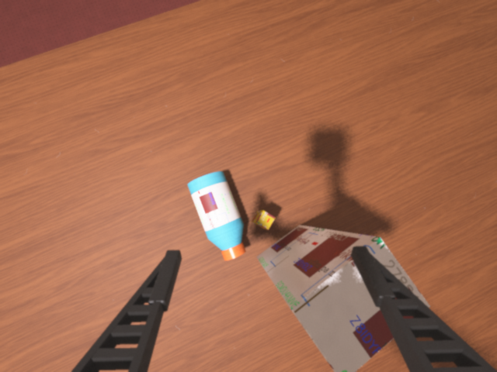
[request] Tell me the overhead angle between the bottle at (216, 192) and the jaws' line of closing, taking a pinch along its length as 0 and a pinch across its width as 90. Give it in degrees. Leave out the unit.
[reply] 69
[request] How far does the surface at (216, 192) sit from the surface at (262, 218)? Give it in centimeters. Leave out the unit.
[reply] 6.6
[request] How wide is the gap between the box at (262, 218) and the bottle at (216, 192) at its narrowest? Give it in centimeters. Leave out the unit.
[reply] 1.3
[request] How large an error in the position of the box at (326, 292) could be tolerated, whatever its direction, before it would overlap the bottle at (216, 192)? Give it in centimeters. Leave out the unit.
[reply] 2.0
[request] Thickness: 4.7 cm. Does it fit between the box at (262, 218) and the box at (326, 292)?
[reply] No.
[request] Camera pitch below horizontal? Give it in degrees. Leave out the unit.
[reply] 82
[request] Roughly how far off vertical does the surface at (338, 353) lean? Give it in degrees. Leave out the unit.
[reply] 90
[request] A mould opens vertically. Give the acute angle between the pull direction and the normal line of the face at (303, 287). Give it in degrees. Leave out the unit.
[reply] 90
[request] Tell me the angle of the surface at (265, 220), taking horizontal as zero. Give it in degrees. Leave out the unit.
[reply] 0
